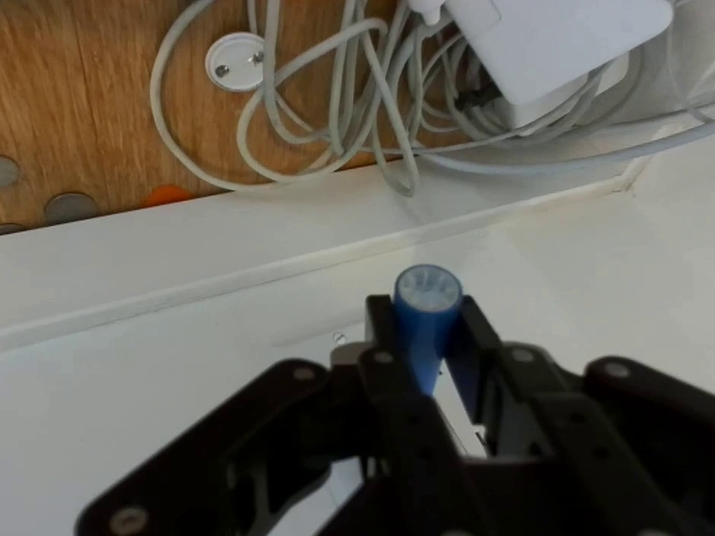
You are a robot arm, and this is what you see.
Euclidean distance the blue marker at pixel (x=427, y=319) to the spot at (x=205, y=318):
15.5 cm
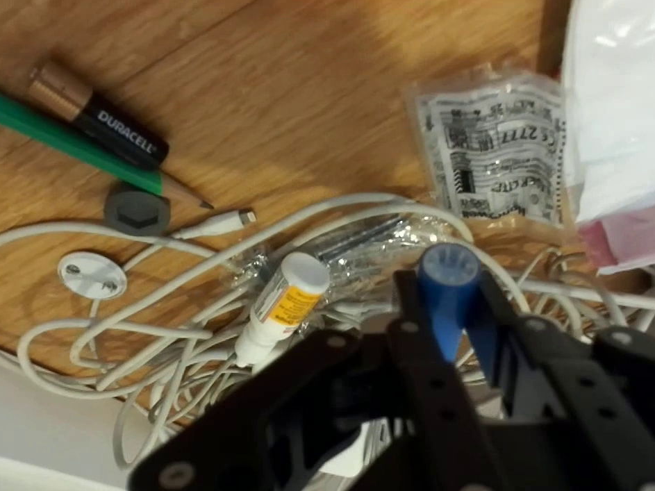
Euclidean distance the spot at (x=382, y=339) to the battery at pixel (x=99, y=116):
12.9 cm
